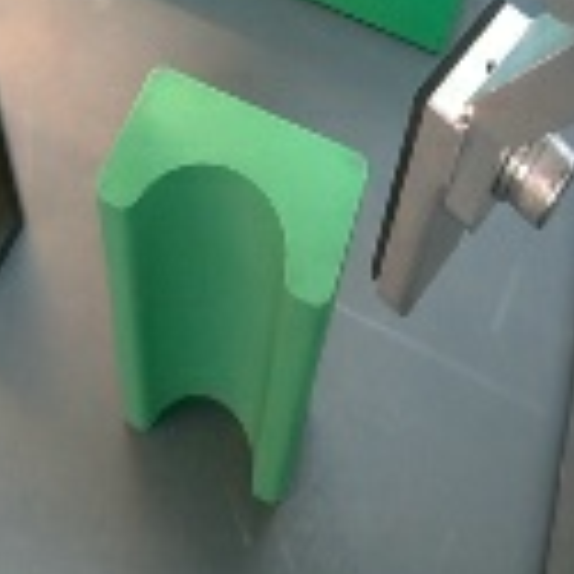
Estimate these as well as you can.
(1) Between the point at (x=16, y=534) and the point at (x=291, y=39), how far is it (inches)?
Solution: I'd say 8.0 in.
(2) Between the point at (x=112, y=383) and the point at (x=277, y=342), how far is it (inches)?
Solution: I'd say 3.8 in.
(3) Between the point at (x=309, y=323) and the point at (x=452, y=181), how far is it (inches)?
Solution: I'd say 2.2 in.
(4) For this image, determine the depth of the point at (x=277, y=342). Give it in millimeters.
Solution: The point at (x=277, y=342) sits about 180 mm away.
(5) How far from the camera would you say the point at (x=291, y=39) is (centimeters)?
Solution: I'd say 33.5 cm.
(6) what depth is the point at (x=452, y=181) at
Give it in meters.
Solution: That's 0.115 m.
